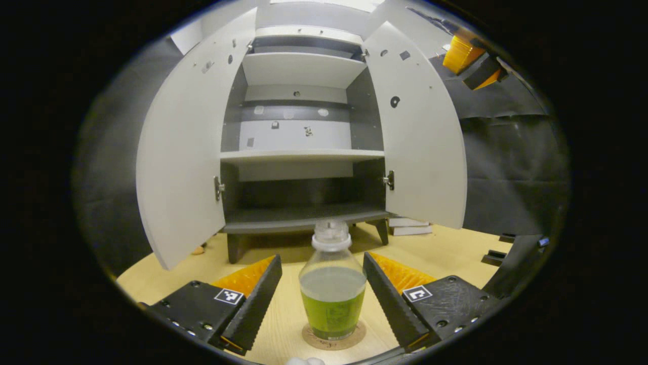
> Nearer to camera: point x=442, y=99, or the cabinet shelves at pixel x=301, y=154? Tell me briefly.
For point x=442, y=99 versus the cabinet shelves at pixel x=301, y=154, closer to the camera is point x=442, y=99.
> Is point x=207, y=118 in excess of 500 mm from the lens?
no
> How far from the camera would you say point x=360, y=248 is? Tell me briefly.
Relative to the camera, point x=360, y=248 sits at a depth of 471 mm.
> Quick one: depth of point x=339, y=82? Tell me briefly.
The camera is separated from point x=339, y=82 by 599 mm.
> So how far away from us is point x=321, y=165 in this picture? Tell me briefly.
Point x=321, y=165 has a depth from the camera of 639 mm.
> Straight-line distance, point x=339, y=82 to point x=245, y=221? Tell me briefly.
Measured point to point, point x=339, y=82 and point x=245, y=221 are 735 mm apart.
